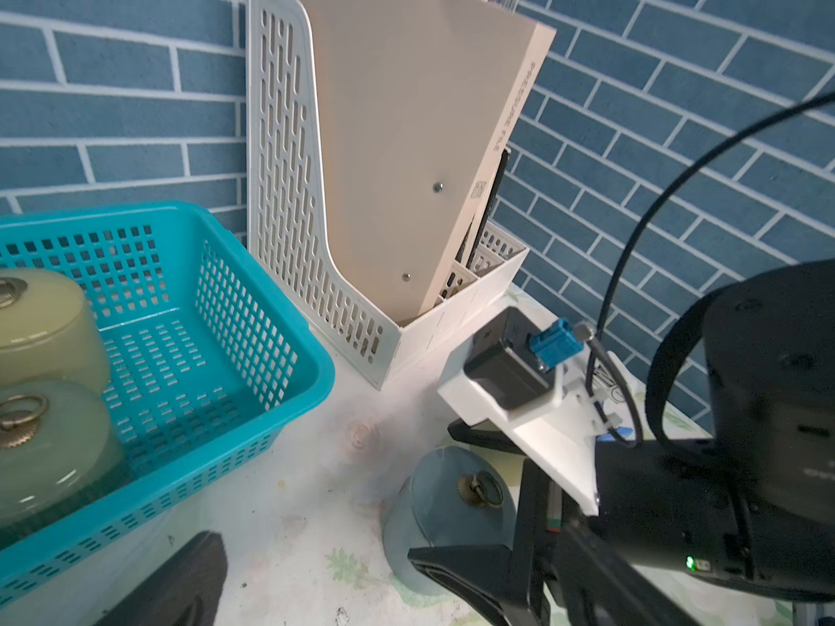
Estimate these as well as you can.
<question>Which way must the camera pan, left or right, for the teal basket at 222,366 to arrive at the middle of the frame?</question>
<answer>left</answer>
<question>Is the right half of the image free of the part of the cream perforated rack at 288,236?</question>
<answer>yes</answer>
